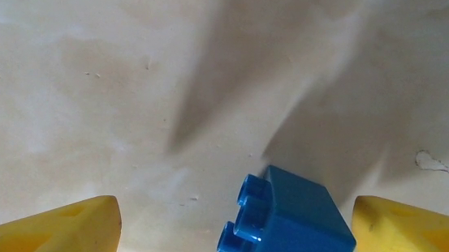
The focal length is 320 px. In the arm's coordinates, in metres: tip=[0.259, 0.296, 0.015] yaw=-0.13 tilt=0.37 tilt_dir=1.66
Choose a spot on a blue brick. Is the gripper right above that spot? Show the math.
Blue brick: at (288, 238)
Spot straight below the gripper: (236, 212)
Offset right in the image ≈ 0.013 m
Offset up in the image ≈ 0.006 m (measured parallel to the ground, though from here the point appears below the landing spot)
Image right, in the arm's axes = (cos(yaw), sin(yaw)) = (cos(-0.13), sin(-0.13)) = (0.992, -0.130)
Image up, in the arm's axes = (-sin(yaw), cos(yaw)) = (0.130, 0.992)
Move = offset right × image right + offset up × image up = 0.013 × (0.992, -0.130) + 0.006 × (0.130, 0.992) = (0.014, 0.004) m
New position = tip + move = (0.259, 0.296) + (0.014, 0.004) = (0.273, 0.300) m
Distance to move = √(0.014² + 0.004²) = 0.015 m
Lined up (within 0.02 m)? 0.015 < 0.02, so yes
